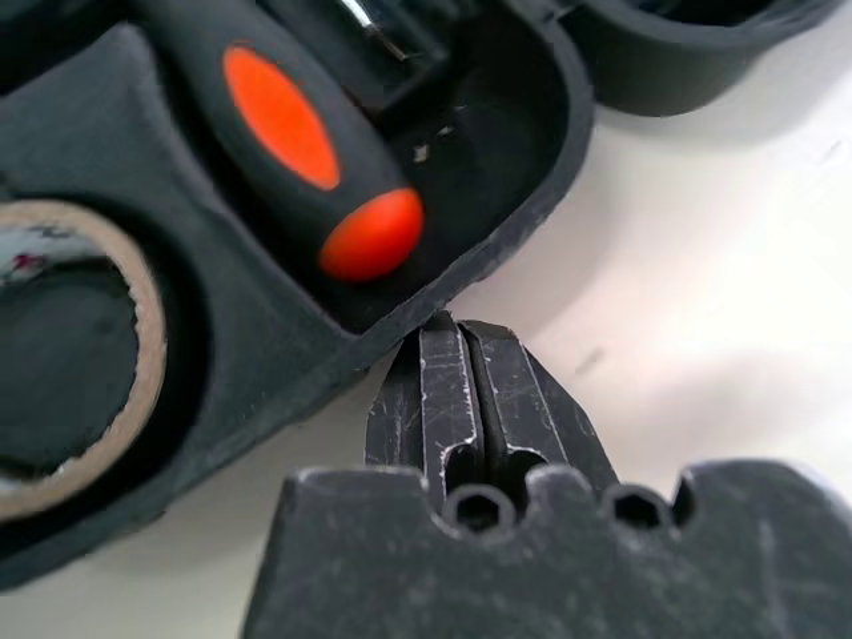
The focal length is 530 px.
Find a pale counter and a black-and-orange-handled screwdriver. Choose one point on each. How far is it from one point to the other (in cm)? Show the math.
Pale counter: pixel (718, 265), depth ≈ 11.3 cm
Black-and-orange-handled screwdriver: pixel (293, 148), depth ≈ 9.9 cm
Difference across the image ≈ 9.0 cm
Depth difference = 11.3 − 9.9 = 1.4 cm
Straight-line distance = √(difference across the image² + depth difference²) = √(9.0² + 1.4²) = 9.1 cm
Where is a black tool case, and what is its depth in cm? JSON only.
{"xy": [527, 226], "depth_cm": 8.6}
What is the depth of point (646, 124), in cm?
12.3
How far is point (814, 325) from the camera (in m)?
0.109
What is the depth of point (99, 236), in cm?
9.9
